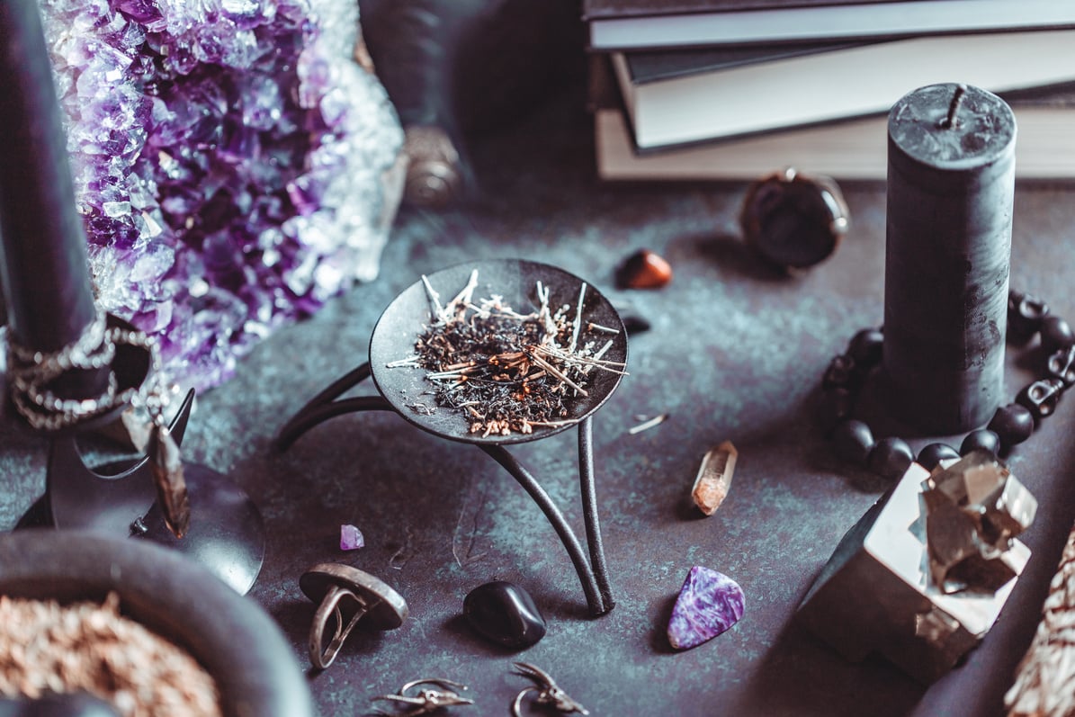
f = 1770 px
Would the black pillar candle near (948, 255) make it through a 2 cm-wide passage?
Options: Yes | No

No

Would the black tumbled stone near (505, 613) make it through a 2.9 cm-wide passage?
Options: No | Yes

Yes

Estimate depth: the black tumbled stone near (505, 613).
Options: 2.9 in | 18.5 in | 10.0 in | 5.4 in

18.5 in

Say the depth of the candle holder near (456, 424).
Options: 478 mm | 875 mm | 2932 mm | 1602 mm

478 mm

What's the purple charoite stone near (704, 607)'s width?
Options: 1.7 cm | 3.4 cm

1.7 cm

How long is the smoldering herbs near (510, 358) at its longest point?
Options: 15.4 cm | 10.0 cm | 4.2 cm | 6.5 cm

6.5 cm

